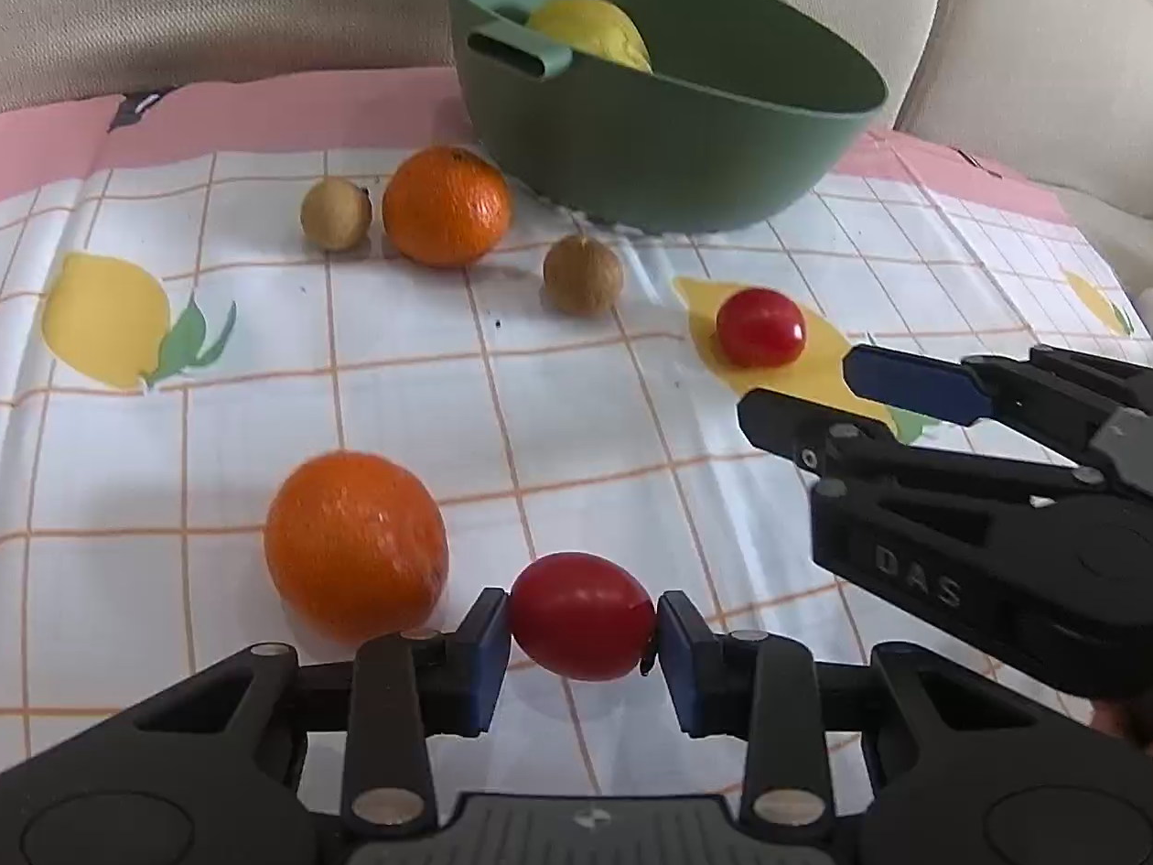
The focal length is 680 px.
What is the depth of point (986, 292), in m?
0.325
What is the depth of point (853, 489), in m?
0.144
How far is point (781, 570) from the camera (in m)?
0.205
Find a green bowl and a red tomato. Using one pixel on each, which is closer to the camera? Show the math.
Green bowl: pixel (625, 134), depth ~ 20.9 cm
Red tomato: pixel (579, 612), depth ~ 13.7 cm
Depths: 13.7 < 20.9
Answer: red tomato
